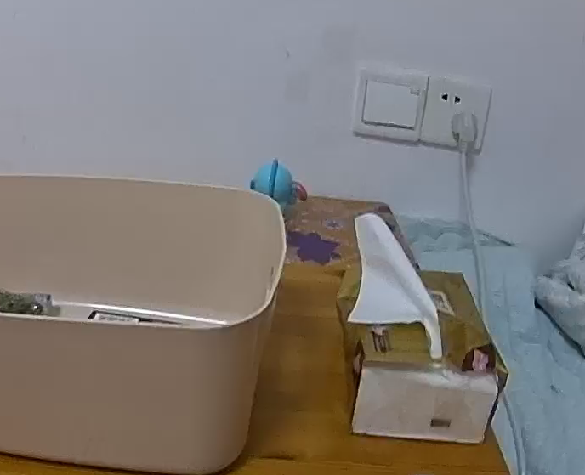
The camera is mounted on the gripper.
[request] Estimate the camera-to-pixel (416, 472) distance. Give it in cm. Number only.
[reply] 39
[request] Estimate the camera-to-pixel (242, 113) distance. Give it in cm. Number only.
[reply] 77
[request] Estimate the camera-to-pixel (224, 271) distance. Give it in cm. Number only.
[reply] 50
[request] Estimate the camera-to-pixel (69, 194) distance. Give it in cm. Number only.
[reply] 48
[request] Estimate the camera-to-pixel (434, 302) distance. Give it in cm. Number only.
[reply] 44
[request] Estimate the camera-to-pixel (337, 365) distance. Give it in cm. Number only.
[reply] 49
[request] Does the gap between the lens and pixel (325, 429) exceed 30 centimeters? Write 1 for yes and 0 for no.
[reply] 1
